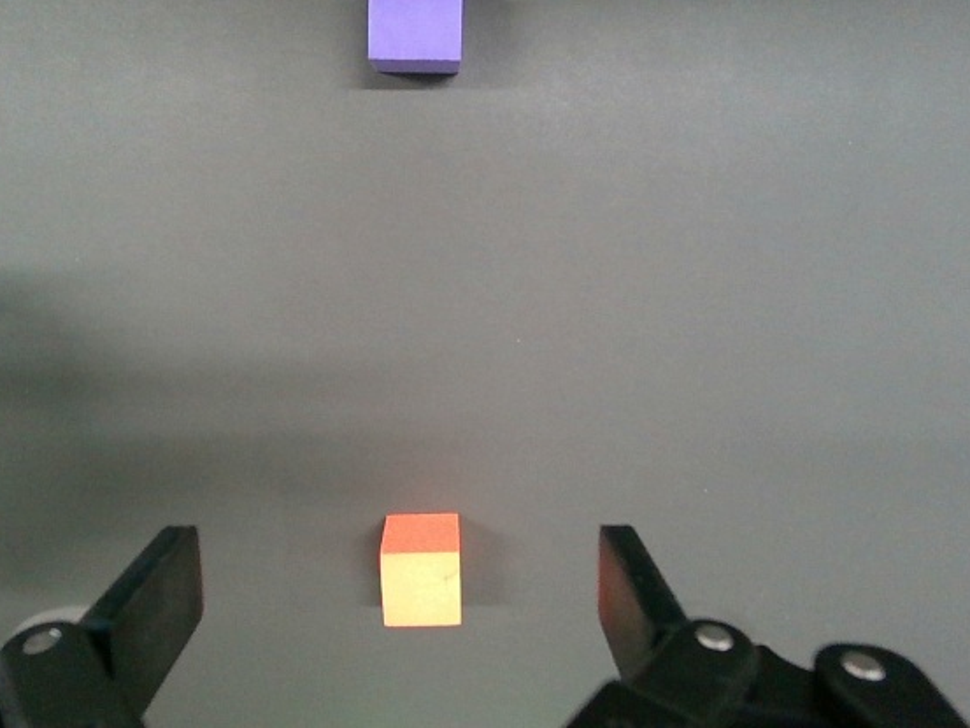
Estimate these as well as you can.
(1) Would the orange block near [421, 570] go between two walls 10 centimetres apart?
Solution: yes
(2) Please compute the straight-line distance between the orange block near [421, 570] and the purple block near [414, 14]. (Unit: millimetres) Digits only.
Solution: 394
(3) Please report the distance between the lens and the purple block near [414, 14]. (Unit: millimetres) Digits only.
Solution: 434
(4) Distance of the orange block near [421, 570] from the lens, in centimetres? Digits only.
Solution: 51.1
